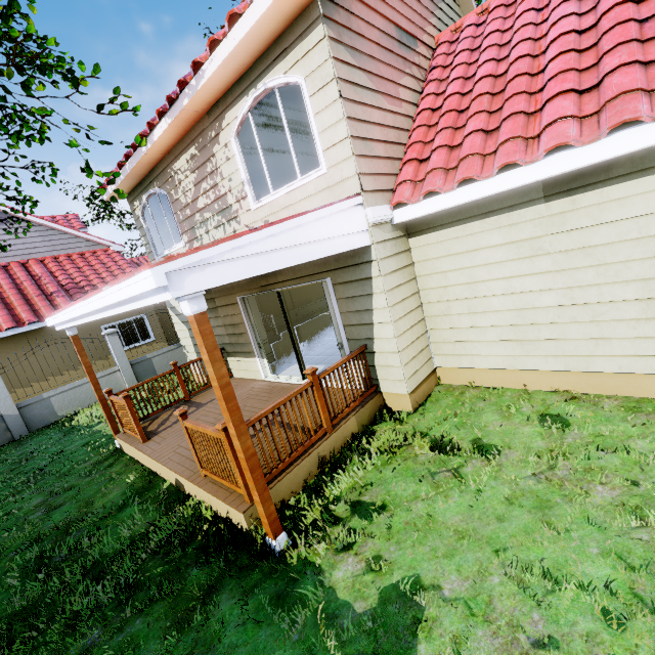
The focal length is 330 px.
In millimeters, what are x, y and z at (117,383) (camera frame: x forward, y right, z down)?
(12172, -7817, 2073)

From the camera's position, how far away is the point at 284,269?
636cm

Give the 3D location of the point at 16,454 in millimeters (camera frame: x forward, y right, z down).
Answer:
(8703, -8254, 3386)

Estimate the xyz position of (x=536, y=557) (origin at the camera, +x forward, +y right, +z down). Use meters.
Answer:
(2.76, 1.76, 1.93)

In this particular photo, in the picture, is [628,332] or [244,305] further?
[244,305]

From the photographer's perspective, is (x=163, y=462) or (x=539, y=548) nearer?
(x=539, y=548)

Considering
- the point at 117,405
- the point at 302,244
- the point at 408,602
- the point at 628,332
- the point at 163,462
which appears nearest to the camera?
the point at 408,602

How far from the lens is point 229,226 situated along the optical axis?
699 centimetres

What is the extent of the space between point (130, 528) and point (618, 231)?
7.40 meters

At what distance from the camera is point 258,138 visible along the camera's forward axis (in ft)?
18.8

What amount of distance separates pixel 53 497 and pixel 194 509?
344 centimetres

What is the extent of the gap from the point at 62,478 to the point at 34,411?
5603 mm

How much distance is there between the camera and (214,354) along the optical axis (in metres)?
3.07

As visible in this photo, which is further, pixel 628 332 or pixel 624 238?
pixel 628 332

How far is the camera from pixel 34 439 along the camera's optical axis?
9.34 meters

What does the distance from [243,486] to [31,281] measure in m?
16.7

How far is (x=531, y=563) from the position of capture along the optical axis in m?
2.72

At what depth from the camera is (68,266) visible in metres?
15.9

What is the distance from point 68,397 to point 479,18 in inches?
595

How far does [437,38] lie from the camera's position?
22.5 ft

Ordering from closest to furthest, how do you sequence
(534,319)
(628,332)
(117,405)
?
(628,332), (534,319), (117,405)

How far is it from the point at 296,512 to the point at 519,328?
414cm

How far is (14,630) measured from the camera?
3.42 metres
